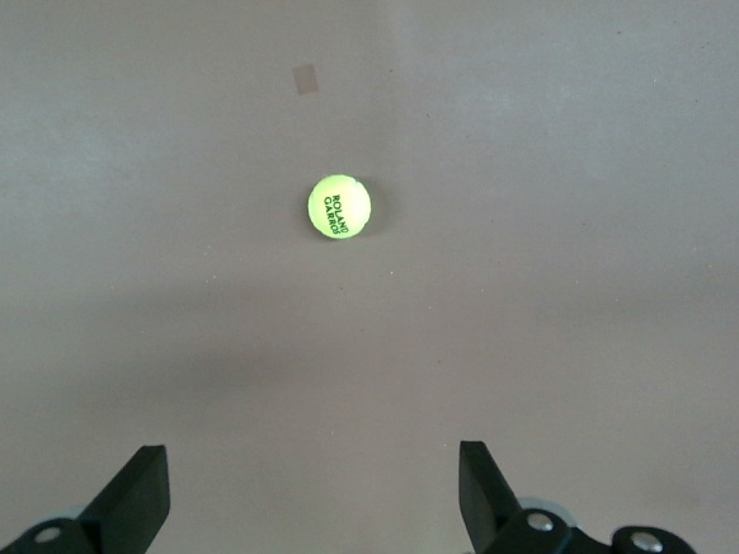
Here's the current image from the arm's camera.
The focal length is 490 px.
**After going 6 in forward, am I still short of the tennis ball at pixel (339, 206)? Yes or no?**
Yes.

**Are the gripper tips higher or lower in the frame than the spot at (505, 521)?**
Higher.

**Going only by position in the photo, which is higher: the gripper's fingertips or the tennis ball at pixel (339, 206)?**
The tennis ball at pixel (339, 206).

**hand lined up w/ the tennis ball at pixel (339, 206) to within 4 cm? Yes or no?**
No.

